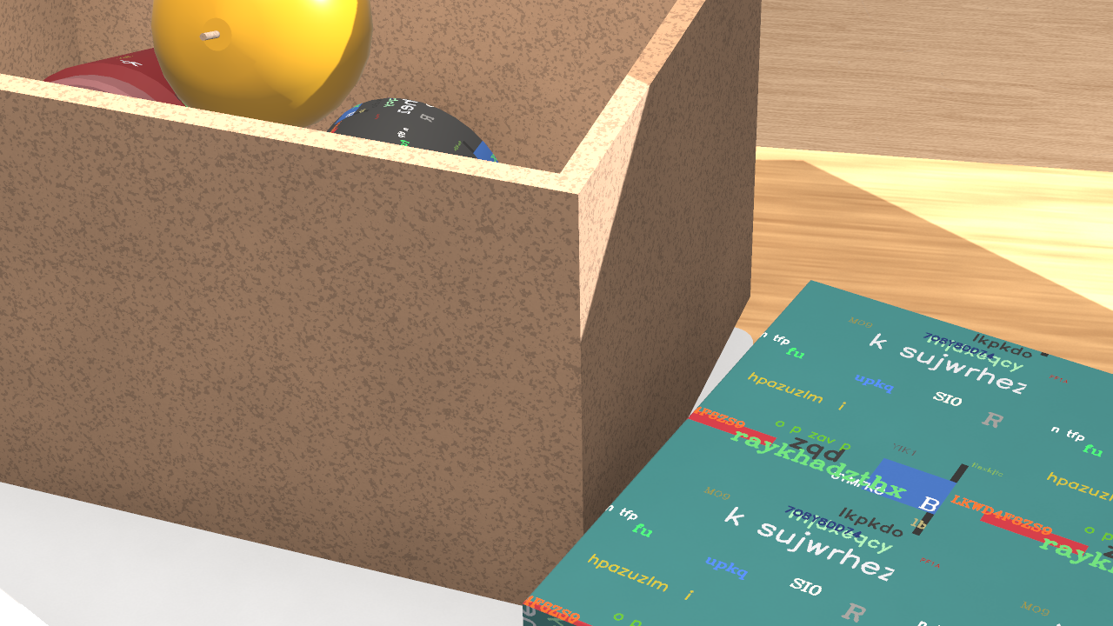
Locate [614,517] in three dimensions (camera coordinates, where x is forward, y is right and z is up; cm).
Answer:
(74.1, 1.9, -6.6)

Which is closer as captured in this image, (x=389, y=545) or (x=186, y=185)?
(x=186, y=185)

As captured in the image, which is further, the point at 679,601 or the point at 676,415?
the point at 676,415

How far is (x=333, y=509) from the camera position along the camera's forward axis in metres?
0.791

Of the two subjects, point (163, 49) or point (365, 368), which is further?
point (163, 49)

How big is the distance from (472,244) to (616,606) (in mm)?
119

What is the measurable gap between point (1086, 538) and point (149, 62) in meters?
0.375

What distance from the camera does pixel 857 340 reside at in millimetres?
816

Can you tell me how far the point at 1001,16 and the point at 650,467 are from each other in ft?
6.069

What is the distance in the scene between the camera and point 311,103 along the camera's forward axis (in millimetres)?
805

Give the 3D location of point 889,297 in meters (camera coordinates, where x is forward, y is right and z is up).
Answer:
(0.929, 0.133, 0.006)

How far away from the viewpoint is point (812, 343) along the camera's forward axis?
815 mm

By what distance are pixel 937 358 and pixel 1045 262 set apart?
16.0 centimetres

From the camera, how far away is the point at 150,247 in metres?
0.752

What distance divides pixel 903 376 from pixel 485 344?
0.160 metres

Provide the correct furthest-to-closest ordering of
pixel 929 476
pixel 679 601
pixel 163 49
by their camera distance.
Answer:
pixel 163 49 → pixel 929 476 → pixel 679 601

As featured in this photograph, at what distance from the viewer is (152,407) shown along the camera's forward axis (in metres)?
0.794

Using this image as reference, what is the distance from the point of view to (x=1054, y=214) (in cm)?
97.6

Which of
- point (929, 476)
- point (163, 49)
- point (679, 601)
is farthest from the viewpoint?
point (163, 49)

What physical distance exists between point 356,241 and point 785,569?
0.168 metres

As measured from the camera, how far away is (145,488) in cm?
81.8

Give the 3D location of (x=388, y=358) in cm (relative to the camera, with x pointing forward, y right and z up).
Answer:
(74.3, -5.4, -1.5)

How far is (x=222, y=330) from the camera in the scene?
2.500ft
